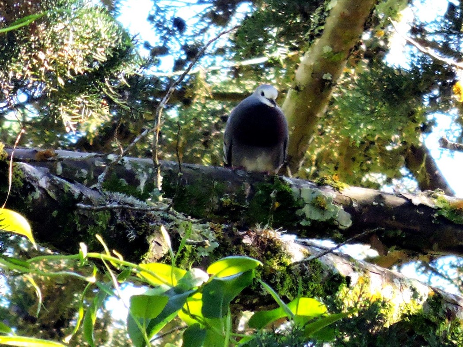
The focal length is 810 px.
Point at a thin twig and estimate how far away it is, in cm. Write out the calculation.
Location: (166, 100)
Edge pixels: (155, 184), (236, 25)
Size in the image = √((236 − 155)² + (184 − 25)²) = 178 px
Real size ≈ 28.2 cm
Depth = focal length × real size / size in the image = 810 × 28.2 / 178 = 128.3 cm
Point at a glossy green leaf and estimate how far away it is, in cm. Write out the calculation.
Location: (294, 307)
Edge pixels: (248, 321), (325, 305)
Size in the image = √((325 − 248)² + (321 − 305)²) = 79 px
Real size ≈ 11.7 cm
Depth = focal length × real size / size in the image = 810 × 11.7 / 79 = 120.0 cm
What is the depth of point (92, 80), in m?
1.706
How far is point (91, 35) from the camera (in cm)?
165.0
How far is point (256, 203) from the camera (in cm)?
184.9
